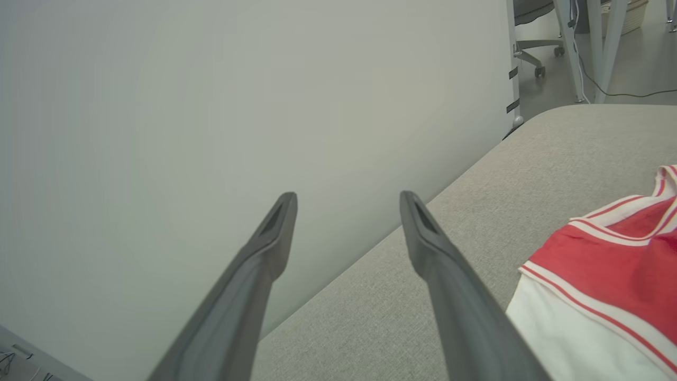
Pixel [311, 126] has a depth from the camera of 48.9 centimetres.
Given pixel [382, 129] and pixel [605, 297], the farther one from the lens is pixel [382, 129].
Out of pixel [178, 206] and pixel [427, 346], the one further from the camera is pixel [178, 206].
